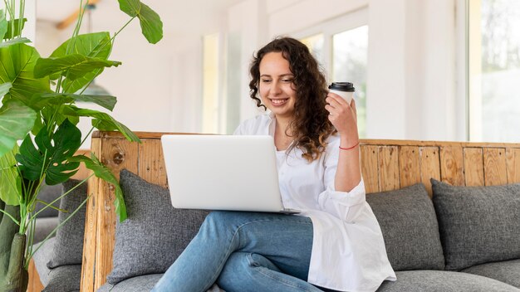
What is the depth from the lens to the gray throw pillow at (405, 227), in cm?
223.6
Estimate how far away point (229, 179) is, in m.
1.582
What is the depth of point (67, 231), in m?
2.328
